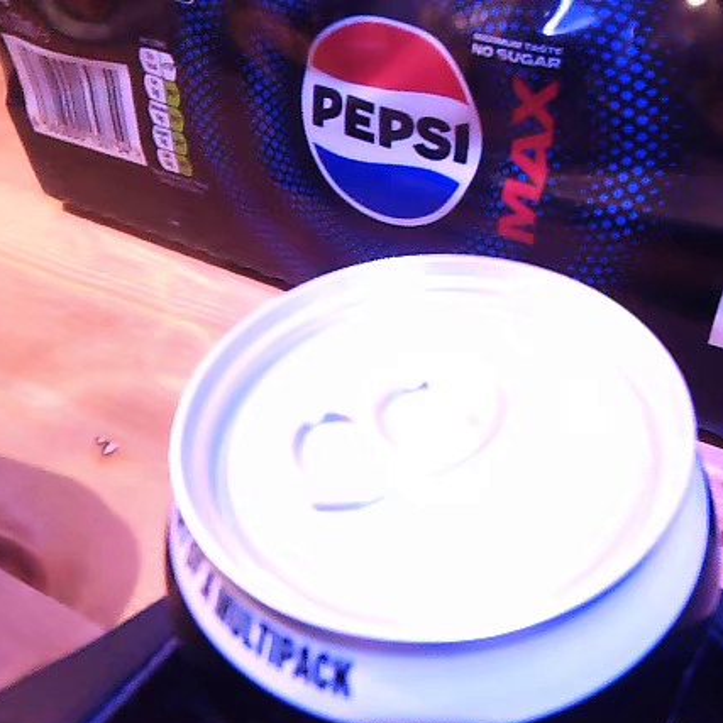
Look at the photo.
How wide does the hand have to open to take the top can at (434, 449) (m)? 0.053
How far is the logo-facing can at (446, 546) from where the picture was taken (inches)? 2.8
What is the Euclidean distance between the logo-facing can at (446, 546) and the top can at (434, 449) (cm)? 1.2
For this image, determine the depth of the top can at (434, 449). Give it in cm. 7.8
